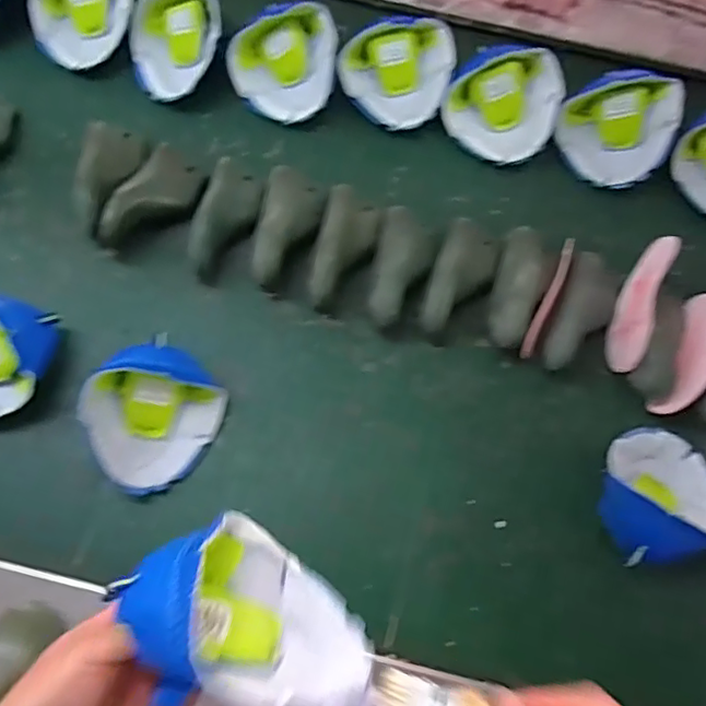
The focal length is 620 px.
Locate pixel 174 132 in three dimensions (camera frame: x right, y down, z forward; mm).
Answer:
(-216, -264, 754)

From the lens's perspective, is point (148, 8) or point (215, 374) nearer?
point (215, 374)

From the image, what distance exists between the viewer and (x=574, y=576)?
61.9 cm

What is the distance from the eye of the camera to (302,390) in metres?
0.664

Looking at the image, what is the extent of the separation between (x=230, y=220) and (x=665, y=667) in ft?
2.113

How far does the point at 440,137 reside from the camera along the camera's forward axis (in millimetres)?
783

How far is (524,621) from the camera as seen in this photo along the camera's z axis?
595mm

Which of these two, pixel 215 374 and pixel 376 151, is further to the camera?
pixel 376 151

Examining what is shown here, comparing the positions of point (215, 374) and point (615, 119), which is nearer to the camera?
point (215, 374)

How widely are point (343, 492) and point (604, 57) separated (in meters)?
0.663

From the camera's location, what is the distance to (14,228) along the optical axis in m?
0.710

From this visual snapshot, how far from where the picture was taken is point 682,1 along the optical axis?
0.854 m

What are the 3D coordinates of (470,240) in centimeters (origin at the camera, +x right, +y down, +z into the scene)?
(13.3, -12.6, 70.8)

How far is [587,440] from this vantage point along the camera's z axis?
661mm

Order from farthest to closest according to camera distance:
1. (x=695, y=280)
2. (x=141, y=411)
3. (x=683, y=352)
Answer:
1. (x=695, y=280)
2. (x=683, y=352)
3. (x=141, y=411)

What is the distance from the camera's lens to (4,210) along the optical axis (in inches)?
28.33

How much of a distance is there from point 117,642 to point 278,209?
19.14 inches

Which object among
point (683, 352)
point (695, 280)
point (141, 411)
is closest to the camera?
point (141, 411)

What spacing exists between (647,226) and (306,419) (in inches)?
18.81

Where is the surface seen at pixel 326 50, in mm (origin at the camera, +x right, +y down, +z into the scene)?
(-32, -358, 754)

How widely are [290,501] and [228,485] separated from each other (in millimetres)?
65

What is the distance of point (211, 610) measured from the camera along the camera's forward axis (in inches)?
14.11

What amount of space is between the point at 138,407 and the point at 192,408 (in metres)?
0.053
